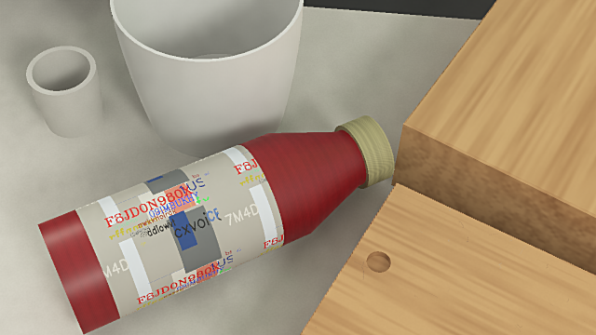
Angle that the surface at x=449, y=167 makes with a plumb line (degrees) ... 0
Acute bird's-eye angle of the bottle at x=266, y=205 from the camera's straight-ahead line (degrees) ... 60
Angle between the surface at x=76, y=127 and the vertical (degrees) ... 5
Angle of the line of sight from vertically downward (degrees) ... 37
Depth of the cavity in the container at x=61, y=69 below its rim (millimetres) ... 30
